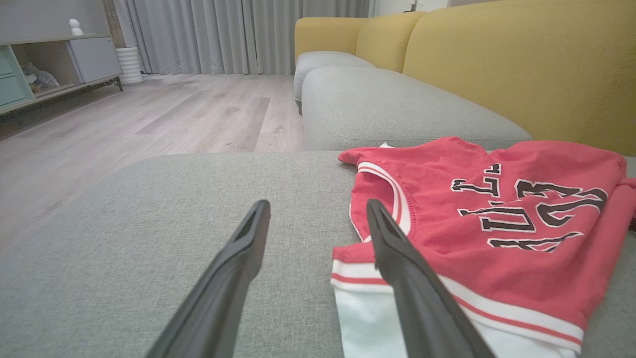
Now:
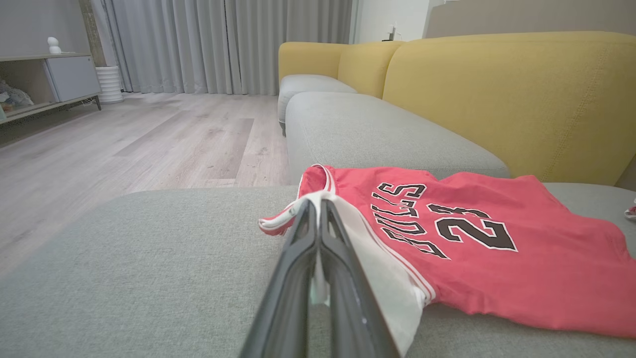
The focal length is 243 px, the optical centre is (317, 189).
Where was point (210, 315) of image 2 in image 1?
hidden
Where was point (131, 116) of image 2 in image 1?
[151, 96]
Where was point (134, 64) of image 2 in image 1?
[152, 45]
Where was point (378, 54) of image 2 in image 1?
[398, 27]
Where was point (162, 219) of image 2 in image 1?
[182, 175]
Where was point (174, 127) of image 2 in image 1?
[192, 106]
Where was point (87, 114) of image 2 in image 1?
[110, 95]
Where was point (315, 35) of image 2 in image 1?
[333, 10]
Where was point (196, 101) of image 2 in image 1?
[213, 81]
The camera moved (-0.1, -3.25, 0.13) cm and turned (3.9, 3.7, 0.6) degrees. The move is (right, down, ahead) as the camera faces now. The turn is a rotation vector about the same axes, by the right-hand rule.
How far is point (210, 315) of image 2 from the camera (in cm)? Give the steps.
Match in image 1: hidden, so can't triangulate
Depth by eye: about 18.6 cm
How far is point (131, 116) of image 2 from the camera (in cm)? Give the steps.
Match in image 1: (151, 96)
Lens distortion: small
With the camera's turn undone = (151, 96) rotated by (-3.9, -3.7, -0.6) degrees = (130, 112)
Shift in y = 112 - 116 = -4 px, too small to triangulate
Depth by eye: about 208.4 cm
